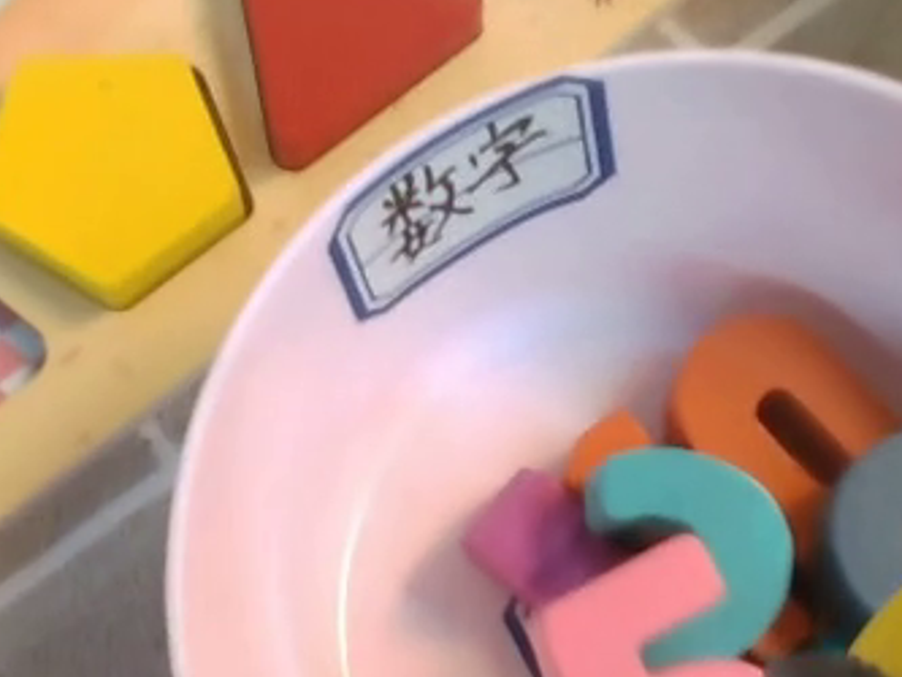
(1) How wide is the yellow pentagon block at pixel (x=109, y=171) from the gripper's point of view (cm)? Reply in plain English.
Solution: Edge to edge, the yellow pentagon block at pixel (x=109, y=171) spans 3.5cm.
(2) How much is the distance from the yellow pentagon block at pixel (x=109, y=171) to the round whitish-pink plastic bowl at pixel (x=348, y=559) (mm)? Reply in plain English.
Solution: Measured in 3D, the distance from the yellow pentagon block at pixel (x=109, y=171) to the round whitish-pink plastic bowl at pixel (x=348, y=559) is 63mm.
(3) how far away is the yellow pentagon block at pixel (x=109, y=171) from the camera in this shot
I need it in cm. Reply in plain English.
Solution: From the lens, the yellow pentagon block at pixel (x=109, y=171) is about 22.6cm away.
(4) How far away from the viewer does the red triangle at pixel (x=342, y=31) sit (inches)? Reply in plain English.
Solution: The camera is separated from the red triangle at pixel (x=342, y=31) by 9.3in.
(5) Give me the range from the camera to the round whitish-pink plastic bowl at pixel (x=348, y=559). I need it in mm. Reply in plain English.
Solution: In this image, the depth of the round whitish-pink plastic bowl at pixel (x=348, y=559) is roughly 220mm.
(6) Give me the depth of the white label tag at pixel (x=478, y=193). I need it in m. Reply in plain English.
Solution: The distance from the camera to the white label tag at pixel (x=478, y=193) is 0.203m.
